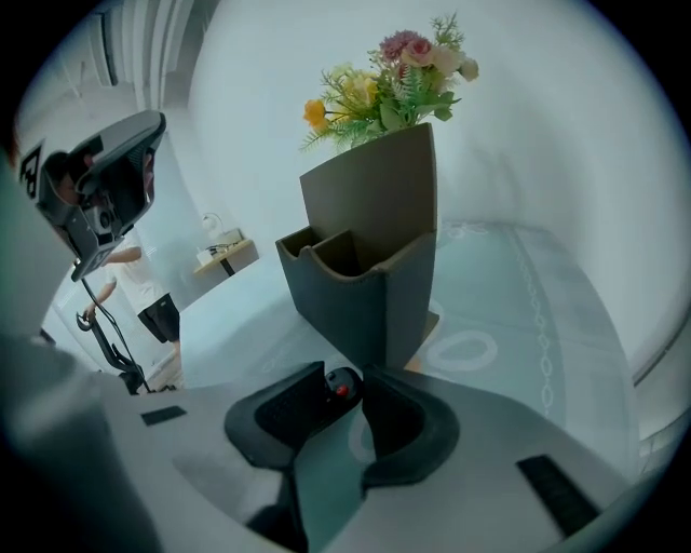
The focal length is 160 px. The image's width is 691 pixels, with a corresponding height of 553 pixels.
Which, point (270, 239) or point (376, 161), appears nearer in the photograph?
point (376, 161)

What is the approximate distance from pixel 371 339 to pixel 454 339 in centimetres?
9.2

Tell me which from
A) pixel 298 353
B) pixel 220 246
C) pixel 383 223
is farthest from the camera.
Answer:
pixel 220 246

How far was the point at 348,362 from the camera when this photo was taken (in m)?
0.14

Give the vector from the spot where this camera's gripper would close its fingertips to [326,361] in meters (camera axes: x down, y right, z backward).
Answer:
(0.024, -0.011, -0.041)

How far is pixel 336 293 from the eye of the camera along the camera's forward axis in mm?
110

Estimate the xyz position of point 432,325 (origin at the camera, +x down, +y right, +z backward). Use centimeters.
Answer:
(4.5, 8.7, -14.9)

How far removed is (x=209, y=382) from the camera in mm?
149

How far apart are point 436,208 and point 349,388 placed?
12.5 centimetres

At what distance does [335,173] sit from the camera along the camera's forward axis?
0.416 ft

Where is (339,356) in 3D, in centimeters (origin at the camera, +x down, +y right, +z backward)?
(7.3, -0.6, -14.9)

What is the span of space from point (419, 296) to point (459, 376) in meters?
0.08

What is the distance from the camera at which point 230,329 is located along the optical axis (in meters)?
0.23

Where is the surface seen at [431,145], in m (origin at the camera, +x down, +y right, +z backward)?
(-0.073, 0.046, -0.067)

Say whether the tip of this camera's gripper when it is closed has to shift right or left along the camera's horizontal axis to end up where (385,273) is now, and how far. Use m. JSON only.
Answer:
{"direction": "right", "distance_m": 0.025}

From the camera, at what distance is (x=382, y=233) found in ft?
0.39

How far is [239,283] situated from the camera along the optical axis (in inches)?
15.52

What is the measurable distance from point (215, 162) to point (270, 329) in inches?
67.56

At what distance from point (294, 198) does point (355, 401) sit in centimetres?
83.8

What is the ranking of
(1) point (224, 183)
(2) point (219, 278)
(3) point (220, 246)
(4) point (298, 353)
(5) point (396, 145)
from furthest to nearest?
1. (2) point (219, 278)
2. (3) point (220, 246)
3. (1) point (224, 183)
4. (4) point (298, 353)
5. (5) point (396, 145)

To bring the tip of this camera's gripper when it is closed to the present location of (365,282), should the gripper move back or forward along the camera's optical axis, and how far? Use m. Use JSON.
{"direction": "back", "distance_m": 0.024}

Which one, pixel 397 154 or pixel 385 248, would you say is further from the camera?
pixel 385 248

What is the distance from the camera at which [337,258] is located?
14.3 cm

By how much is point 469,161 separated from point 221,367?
1.997 feet

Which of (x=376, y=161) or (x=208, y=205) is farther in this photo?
(x=208, y=205)

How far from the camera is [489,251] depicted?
228mm

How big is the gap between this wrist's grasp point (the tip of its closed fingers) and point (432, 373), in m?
0.08
